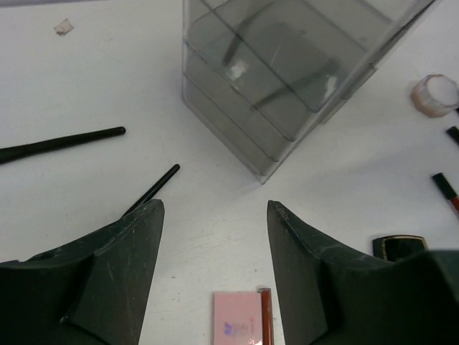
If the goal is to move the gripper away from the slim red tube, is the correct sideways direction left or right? left
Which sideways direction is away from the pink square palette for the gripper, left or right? left
